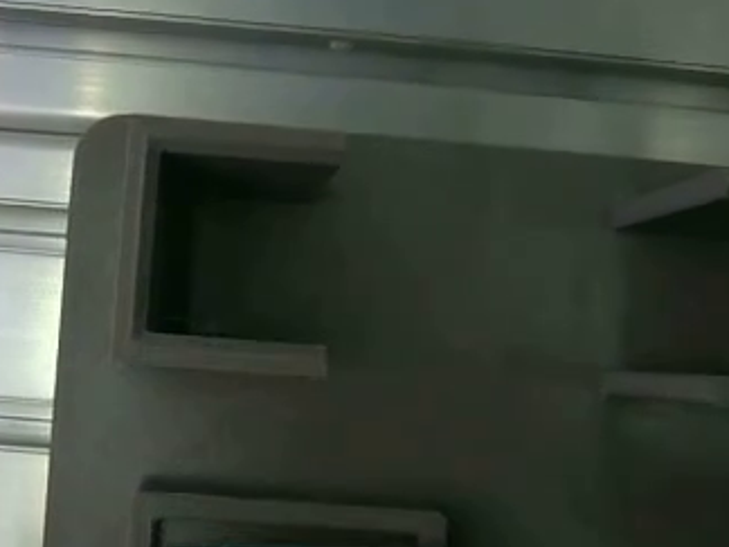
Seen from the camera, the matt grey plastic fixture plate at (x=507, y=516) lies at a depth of 17.8 cm.
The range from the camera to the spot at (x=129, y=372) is 16.7 cm.
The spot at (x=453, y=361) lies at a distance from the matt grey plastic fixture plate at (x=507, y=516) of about 3.2 cm.
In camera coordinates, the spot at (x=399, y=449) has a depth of 17.5 cm.
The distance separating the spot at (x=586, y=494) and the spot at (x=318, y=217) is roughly 7.6 cm.
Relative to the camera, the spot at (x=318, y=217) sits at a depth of 17.5 cm.
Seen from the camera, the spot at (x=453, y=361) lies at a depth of 17.8 cm.
